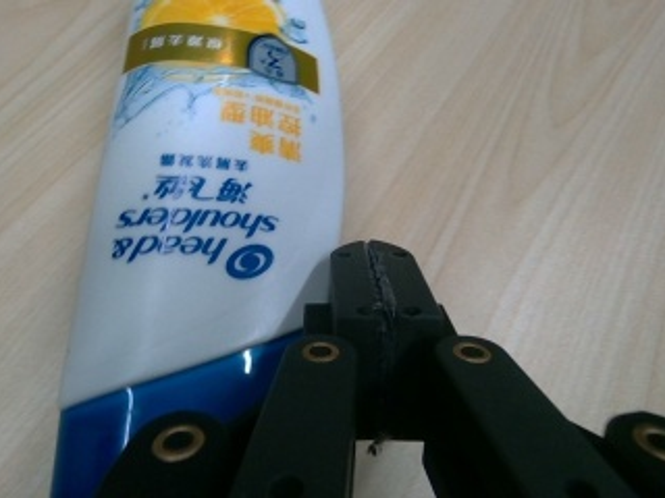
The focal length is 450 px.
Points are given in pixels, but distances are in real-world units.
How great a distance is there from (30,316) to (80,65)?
0.281 ft

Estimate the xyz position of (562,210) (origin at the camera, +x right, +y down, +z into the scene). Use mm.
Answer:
(76, -13, 150)

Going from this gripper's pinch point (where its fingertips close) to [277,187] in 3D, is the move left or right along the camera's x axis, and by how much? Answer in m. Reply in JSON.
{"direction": "left", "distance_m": 0.023}

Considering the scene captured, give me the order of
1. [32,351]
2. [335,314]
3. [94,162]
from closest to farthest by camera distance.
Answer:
[335,314] → [32,351] → [94,162]

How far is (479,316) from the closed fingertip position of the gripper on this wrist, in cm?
4.1

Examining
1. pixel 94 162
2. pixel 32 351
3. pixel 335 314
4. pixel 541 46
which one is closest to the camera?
pixel 335 314

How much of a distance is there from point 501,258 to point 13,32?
178mm

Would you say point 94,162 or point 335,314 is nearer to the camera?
point 335,314

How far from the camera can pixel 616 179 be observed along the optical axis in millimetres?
157

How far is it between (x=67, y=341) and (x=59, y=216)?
3.7 cm

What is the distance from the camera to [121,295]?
105mm

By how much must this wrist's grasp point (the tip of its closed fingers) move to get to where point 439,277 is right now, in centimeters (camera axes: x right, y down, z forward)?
(2.3, 0.1, 2.2)

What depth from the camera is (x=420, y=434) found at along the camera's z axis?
0.259 ft

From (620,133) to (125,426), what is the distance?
0.183 metres

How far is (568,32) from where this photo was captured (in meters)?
0.184

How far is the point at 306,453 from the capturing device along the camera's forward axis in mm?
51

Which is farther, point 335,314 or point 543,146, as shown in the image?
point 543,146

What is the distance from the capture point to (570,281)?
14.0 cm

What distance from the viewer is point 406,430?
7.9cm

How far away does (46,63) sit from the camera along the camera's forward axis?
0.484 ft

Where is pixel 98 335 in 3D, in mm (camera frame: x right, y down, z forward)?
(-54, 20, 103)

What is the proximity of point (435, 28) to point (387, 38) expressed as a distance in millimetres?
21

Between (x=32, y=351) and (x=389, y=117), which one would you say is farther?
(x=389, y=117)

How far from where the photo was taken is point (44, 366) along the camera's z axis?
112 mm

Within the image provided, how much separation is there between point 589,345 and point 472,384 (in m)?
0.090

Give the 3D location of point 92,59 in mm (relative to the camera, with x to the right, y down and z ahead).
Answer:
(-81, -64, 150)

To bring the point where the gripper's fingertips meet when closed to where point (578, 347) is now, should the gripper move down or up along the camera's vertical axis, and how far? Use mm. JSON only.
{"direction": "down", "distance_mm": 21}
